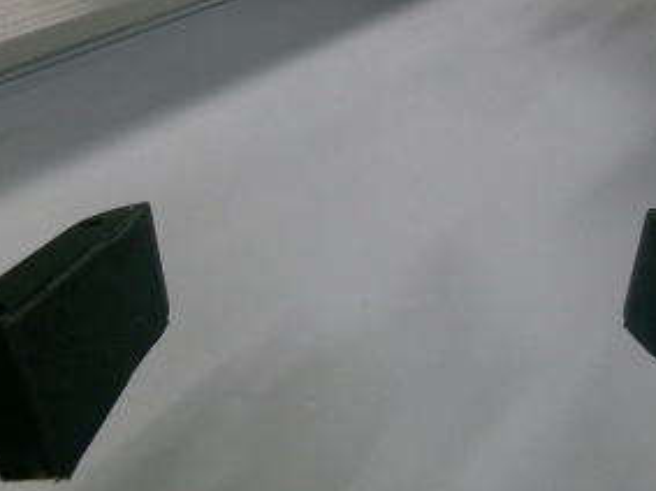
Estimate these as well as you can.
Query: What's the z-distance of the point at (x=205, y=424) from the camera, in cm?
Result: The z-distance from the camera to the point at (x=205, y=424) is 12.4 centimeters.
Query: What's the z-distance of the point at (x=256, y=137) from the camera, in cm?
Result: The z-distance from the camera to the point at (x=256, y=137) is 17.8 centimeters.
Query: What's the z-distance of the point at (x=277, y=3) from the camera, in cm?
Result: The z-distance from the camera to the point at (x=277, y=3) is 22.2 centimeters.
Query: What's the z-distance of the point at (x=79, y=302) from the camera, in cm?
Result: The z-distance from the camera to the point at (x=79, y=302) is 7.2 centimeters.
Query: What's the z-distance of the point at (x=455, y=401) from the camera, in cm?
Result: The z-distance from the camera to the point at (x=455, y=401) is 13.3 centimeters.
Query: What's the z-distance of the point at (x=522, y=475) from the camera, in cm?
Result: The z-distance from the camera to the point at (x=522, y=475) is 12.3 centimeters.
